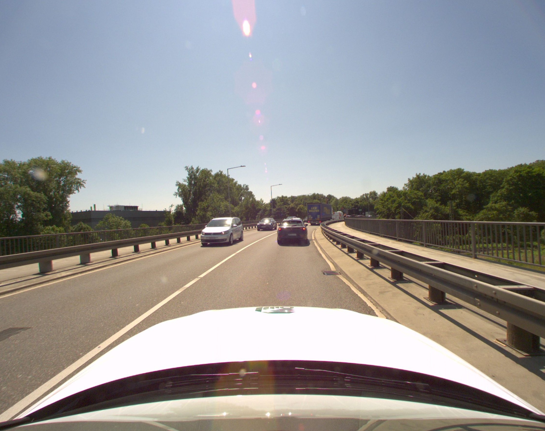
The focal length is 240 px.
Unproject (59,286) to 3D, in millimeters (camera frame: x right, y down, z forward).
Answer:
(-5061, 1665, 5572)

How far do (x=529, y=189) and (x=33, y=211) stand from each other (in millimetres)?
146845

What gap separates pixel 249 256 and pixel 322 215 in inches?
1381

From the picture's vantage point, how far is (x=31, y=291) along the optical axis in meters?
5.24

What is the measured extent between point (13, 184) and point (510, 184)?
506 feet

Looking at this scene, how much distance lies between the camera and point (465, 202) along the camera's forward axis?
78312mm

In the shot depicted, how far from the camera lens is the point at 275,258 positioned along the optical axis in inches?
344

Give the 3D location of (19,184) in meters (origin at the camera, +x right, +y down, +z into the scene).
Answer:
(-82.67, -9.90, 76.75)

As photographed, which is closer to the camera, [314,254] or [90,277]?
[90,277]

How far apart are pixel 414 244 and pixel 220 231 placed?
31.7 feet

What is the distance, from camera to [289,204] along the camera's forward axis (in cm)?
7972

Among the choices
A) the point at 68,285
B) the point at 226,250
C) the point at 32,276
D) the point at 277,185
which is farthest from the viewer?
the point at 277,185

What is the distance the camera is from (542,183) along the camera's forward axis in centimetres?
6843

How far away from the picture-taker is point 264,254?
9.82 metres

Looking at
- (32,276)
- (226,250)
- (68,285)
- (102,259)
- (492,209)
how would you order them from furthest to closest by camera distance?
(492,209)
(226,250)
(102,259)
(32,276)
(68,285)

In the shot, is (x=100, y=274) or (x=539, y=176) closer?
(x=100, y=274)

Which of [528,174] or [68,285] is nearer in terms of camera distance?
[68,285]

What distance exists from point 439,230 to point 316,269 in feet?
15.0

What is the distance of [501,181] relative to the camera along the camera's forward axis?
78041 mm

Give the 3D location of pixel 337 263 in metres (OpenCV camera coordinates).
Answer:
(2.01, 1.47, 7.32)

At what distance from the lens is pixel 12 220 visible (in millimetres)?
71138

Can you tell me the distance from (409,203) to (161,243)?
79832 mm

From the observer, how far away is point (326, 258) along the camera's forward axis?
27.3 ft
